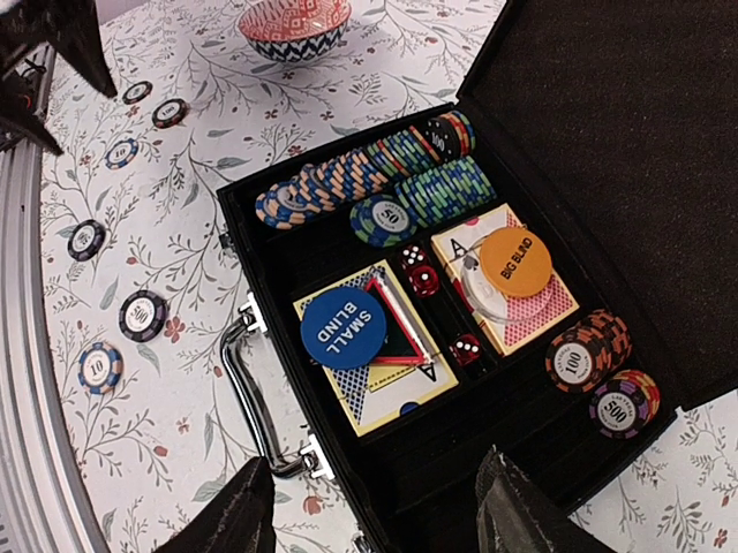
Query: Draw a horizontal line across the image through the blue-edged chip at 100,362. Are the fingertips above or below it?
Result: In the image, the fingertips are below the blue-edged chip at 100,362.
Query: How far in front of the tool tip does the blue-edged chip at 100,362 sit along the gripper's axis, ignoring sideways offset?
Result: Only counting the approach direction, the blue-edged chip at 100,362 is forward of the fingertip plane by 12.7 centimetres.
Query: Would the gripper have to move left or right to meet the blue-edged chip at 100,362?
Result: In this image, the blue-edged chip at 100,362 sits on the gripper's left.
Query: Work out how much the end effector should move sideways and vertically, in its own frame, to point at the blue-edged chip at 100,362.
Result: The sideways and vertical offset from the gripper's axis to the blue-edged chip at 100,362 is 20.1 centimetres left and 7.3 centimetres down.
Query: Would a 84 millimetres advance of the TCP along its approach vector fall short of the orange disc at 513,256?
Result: Yes
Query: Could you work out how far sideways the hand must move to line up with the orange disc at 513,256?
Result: The off-center distance of the orange disc at 513,256 from the gripper centerline is 8.7 centimetres right.
